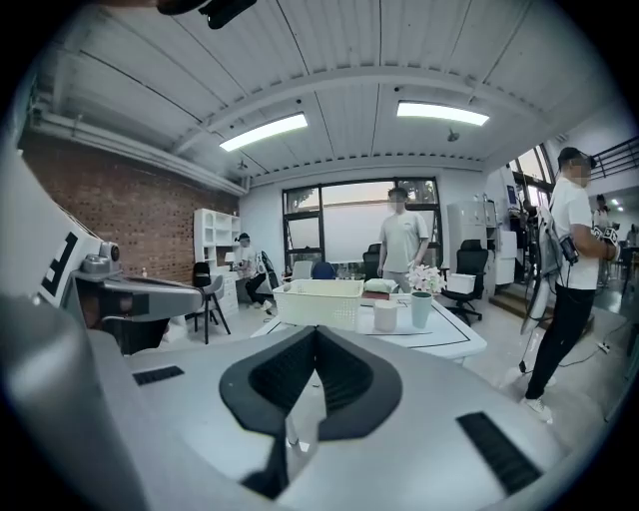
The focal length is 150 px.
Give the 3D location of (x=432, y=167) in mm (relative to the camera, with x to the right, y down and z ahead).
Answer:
(2264, -1735, 2382)

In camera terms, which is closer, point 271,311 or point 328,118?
point 328,118

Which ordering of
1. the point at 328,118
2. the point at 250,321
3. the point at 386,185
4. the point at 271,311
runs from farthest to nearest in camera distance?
the point at 386,185 → the point at 271,311 → the point at 250,321 → the point at 328,118

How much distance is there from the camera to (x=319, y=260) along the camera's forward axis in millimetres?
3409

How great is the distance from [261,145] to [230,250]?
219.7 centimetres

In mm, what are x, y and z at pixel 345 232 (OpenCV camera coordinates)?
(551, -455, 3191)

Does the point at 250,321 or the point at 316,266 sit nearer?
the point at 250,321

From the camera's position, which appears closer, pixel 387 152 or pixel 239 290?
pixel 387 152

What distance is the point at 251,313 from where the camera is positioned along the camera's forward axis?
2.44 metres

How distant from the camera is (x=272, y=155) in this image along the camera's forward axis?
2.46 metres

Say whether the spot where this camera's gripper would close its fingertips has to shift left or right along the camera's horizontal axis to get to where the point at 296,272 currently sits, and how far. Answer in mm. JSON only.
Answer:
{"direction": "left", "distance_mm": 487}

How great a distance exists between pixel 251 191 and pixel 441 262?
4671 mm

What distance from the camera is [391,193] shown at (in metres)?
1.49

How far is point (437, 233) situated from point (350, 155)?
2.44 meters

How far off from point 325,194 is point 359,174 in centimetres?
85.5

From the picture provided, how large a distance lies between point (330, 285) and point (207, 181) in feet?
10.11

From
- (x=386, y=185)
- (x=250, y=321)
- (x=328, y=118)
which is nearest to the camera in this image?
(x=328, y=118)

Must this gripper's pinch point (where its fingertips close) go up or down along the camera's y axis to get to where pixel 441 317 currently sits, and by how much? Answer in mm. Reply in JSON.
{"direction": "down", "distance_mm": 219}

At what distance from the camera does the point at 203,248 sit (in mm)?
2216

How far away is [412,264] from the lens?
4.585 ft

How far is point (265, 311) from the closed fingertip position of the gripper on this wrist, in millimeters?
2794

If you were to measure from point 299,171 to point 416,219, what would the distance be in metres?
2.55

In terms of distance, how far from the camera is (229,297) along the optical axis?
233.9 centimetres

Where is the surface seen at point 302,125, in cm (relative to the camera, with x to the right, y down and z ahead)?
(-20.7, -145.7, 141.0)

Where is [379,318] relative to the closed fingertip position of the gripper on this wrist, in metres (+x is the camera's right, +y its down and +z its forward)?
(0.221, 0.184, 0.392)

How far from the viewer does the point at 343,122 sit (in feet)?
5.68

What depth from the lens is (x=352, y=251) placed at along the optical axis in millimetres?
3174
